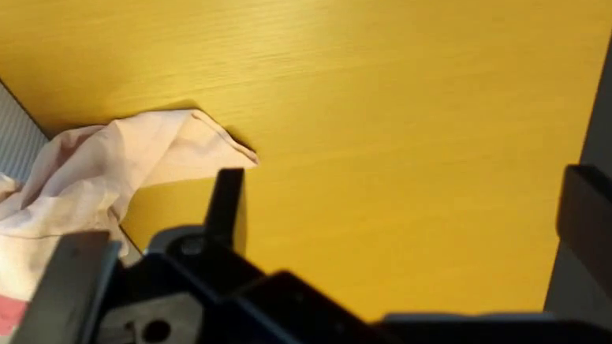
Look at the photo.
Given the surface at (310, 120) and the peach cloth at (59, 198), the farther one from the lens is the surface at (310, 120).
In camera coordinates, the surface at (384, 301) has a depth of 778mm.
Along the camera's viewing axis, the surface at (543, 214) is 729mm out.
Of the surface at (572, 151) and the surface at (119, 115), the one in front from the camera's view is the surface at (119, 115).
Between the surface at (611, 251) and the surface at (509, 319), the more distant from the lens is the surface at (611, 251).
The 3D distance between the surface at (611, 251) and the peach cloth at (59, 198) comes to 402mm.
